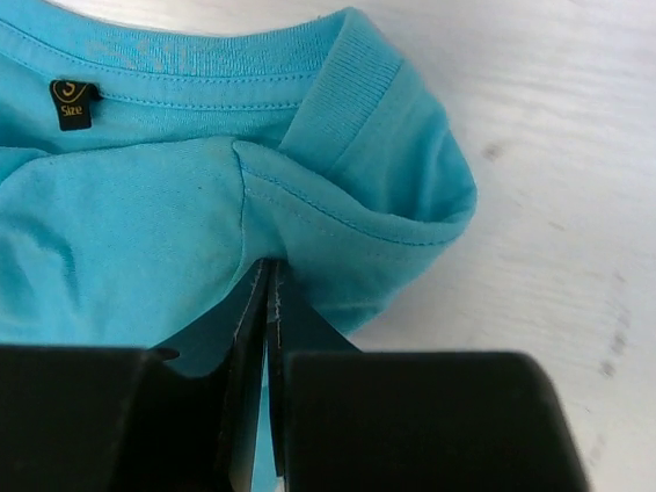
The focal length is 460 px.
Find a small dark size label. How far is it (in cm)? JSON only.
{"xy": [71, 103], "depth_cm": 14.2}
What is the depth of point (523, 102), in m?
0.12
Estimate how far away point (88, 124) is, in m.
0.14
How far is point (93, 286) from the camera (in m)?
0.16
